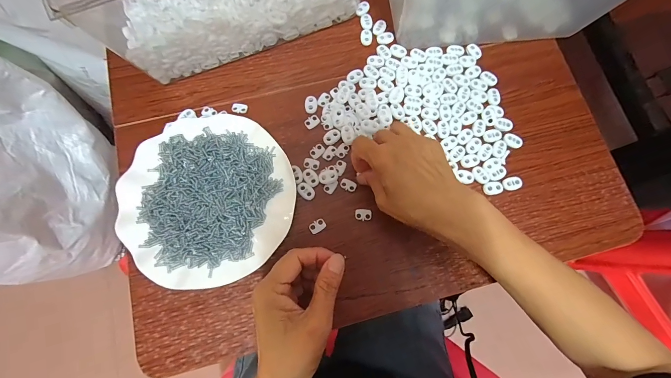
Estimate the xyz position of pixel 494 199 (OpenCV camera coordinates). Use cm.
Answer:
(19.0, 1.2, 34.3)

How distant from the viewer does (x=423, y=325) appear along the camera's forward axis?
1.363 feet

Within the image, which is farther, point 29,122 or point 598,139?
point 29,122

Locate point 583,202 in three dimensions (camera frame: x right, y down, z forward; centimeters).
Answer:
(29.9, 1.6, 34.8)

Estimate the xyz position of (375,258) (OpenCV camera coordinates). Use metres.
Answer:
(0.045, 0.079, 0.328)

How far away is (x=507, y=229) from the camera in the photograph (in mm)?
252

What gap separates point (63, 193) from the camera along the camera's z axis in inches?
21.76

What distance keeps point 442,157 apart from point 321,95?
173 millimetres

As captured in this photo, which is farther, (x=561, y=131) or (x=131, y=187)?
(x=561, y=131)

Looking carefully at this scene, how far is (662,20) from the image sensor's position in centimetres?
92.2

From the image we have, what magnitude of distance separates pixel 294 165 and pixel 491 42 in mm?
309

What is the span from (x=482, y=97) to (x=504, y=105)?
0.032 metres

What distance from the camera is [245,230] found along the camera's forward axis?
0.314 meters

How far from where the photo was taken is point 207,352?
0.982ft

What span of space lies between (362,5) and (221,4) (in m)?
0.181

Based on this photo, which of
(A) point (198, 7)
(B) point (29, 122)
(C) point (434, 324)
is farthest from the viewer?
(B) point (29, 122)

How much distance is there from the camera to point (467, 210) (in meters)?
0.246

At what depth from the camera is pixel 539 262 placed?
0.251 m

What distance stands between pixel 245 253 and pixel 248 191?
6.8cm

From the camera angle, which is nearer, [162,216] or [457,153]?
[162,216]

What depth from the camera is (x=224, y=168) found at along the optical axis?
12.75 inches

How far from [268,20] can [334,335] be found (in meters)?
0.458

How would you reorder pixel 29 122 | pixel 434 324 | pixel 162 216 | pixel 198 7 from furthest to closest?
pixel 29 122 > pixel 434 324 > pixel 198 7 > pixel 162 216
